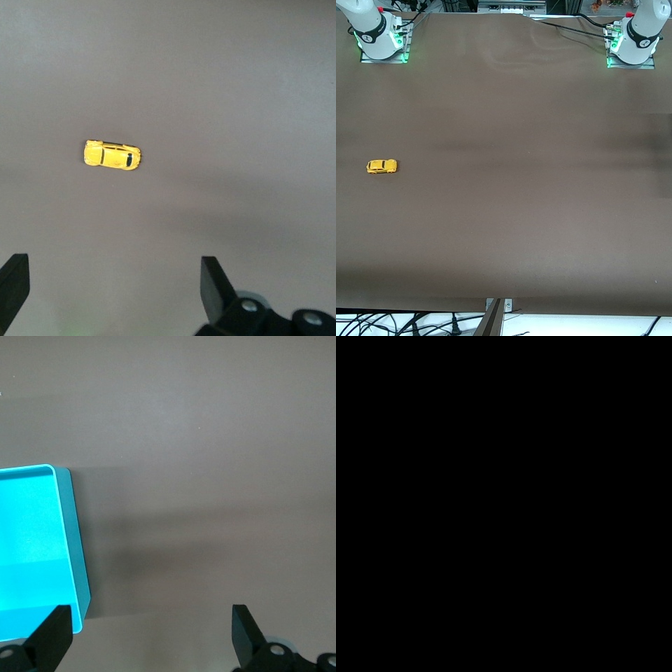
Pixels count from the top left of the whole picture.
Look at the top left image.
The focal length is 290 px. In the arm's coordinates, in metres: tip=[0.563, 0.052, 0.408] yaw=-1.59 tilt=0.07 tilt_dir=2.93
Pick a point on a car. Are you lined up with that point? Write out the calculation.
Car: pixel (112, 155)
Where the gripper would land: (131, 148)
Offset right in the image ≈ -0.034 m
Offset up in the image ≈ -0.011 m
Image right, in the arm's axes = (cos(yaw), sin(yaw)) = (cos(-1.59), sin(-1.59)) = (-0.019, -1.000)
Image up, in the arm's axes = (-sin(yaw), cos(yaw)) = (1.000, -0.019)
Move = offset right × image right + offset up × image up = -0.034 × (-0.019, -1.000) + (-0.011) × (1.000, -0.019) = (-0.010, 0.034) m
Target = tip + move = (0.563, 0.052) + (-0.010, 0.034) = (0.553, 0.086) m
Distance to move = √((-0.010)² + 0.034²) = 0.035 m
Lined up (within 0.02 m)? 0.035 ≥ 0.02, so no
